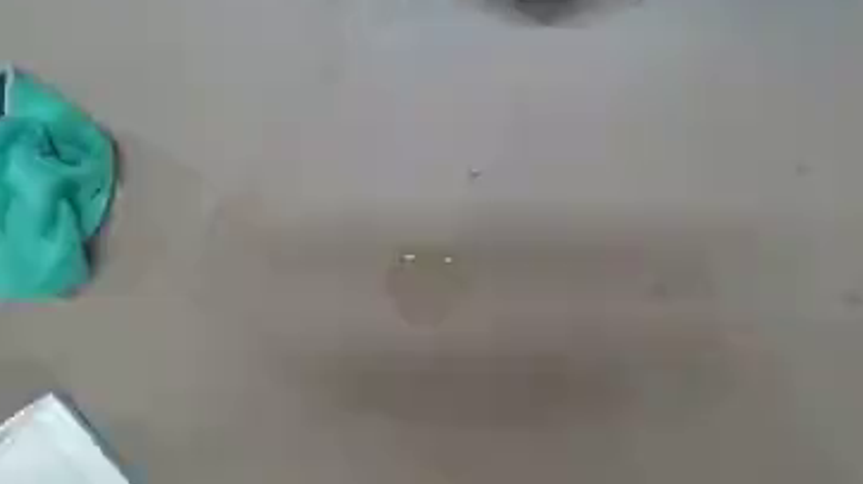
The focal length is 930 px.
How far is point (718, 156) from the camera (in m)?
0.563
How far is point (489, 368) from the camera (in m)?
0.596
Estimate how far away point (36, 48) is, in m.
0.566
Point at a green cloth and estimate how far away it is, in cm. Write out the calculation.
Position in the image: (41, 163)
Opposite edges: (5, 299), (64, 100)
Size in pixels = sqrt((64 - 5)^2 + (299 - 100)^2) = 208 px
Physical size ≈ 12.7 cm
Distance from the camera = focal length * physical size / size in pixels = 930 * 12.7 / 208 = 56.8 cm
